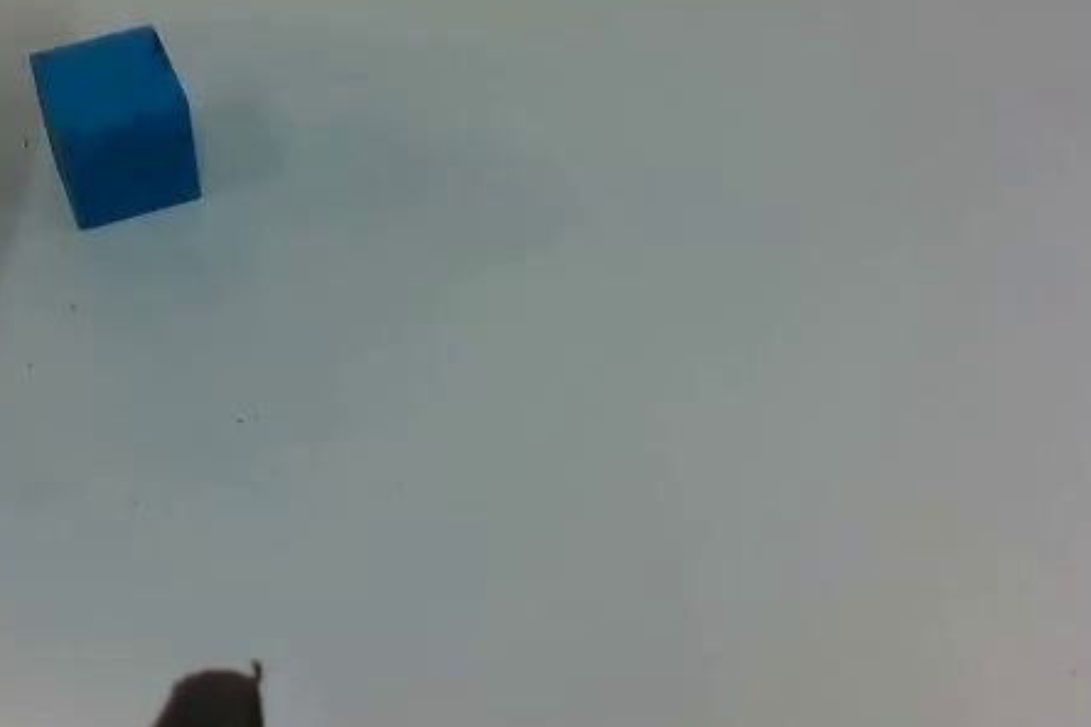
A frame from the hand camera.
Query: How wide must the gripper open to fit around the blue cube at <114, 126>?
Result: 5.2cm.
